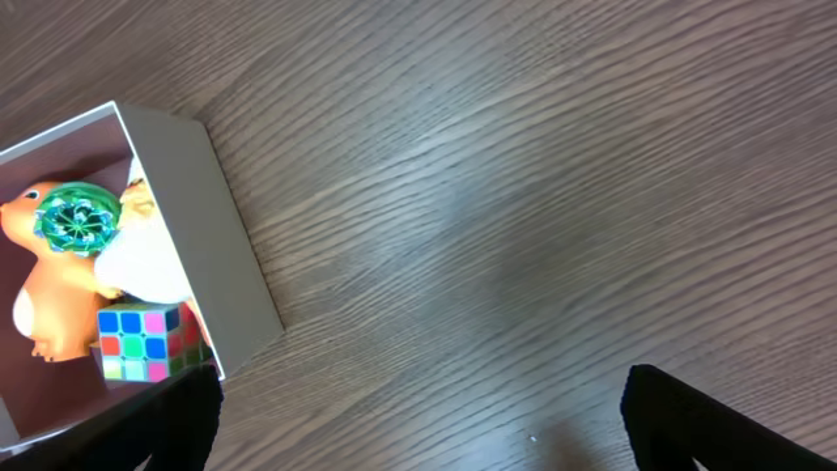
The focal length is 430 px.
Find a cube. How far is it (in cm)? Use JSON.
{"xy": [152, 344], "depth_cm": 31.8}
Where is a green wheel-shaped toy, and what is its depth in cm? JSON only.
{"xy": [80, 209], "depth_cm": 30.5}
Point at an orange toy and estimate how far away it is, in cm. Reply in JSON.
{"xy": [62, 296], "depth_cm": 31.7}
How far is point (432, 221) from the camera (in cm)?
33.8
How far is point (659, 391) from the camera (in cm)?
8.0
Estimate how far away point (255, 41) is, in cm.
34.3
